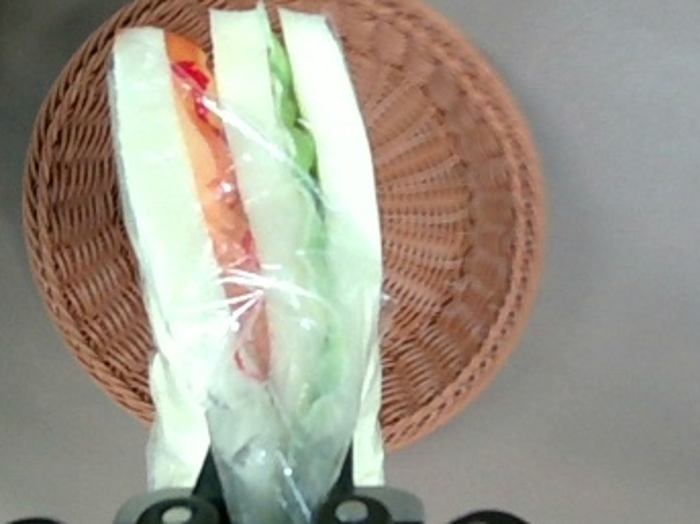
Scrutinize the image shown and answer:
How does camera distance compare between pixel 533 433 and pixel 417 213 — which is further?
pixel 533 433

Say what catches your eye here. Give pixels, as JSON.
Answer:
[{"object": "clear-wrapped sandwich", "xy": [250, 278]}]

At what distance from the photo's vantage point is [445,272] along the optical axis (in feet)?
1.589

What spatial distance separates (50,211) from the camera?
1.505 ft

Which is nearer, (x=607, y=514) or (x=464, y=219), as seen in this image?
(x=464, y=219)

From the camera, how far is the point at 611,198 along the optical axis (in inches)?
18.68

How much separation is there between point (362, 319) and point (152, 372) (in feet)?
0.132

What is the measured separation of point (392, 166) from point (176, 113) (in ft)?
1.041

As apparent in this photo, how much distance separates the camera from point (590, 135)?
463 mm

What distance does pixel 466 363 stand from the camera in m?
0.459

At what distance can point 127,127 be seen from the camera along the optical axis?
0.156m

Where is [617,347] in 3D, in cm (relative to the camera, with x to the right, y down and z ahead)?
(17.1, 5.4, 50.5)

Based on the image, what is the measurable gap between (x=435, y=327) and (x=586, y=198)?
121 mm

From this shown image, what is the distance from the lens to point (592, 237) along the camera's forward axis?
48.3 cm

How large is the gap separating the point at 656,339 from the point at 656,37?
19.0 cm

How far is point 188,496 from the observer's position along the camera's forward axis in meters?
0.124

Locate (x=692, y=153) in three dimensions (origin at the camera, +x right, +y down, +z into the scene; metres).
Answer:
(0.206, -0.065, 0.461)

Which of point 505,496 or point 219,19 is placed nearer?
point 219,19
